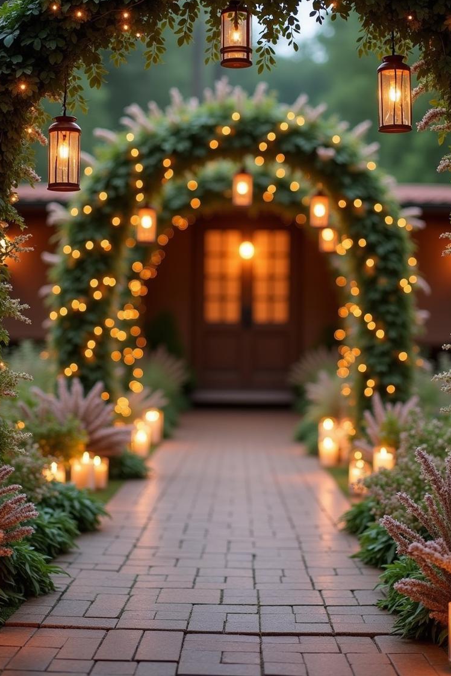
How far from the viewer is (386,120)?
4.80 m

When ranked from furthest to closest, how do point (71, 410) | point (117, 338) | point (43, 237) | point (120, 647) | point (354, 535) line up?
point (43, 237) → point (117, 338) → point (71, 410) → point (354, 535) → point (120, 647)

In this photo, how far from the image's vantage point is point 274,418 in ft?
45.9

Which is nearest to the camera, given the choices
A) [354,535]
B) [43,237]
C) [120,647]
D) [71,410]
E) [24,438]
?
[120,647]

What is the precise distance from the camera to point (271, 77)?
29428 mm

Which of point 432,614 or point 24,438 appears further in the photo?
point 24,438

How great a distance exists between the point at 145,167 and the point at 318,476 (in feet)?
12.1

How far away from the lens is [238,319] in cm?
1522

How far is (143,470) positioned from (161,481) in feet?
0.95

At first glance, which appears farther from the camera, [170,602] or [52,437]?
[52,437]

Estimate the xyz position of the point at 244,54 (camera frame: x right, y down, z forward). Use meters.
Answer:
(0.10, -1.57, 4.82)

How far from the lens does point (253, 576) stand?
5663 mm

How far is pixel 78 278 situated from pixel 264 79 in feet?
69.9

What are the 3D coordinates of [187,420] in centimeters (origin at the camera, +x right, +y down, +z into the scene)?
(-58, 126, 1358)

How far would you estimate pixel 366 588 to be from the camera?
5.38 m

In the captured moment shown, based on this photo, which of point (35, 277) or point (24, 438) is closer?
point (24, 438)

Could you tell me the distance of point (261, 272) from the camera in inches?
597

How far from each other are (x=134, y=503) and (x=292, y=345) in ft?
25.4

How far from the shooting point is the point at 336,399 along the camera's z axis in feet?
34.4

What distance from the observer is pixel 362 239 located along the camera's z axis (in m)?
9.08

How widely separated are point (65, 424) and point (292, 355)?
7.89 metres

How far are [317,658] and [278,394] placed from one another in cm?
1074

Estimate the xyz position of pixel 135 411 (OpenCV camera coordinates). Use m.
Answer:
(-1.07, 0.87, 10.57)
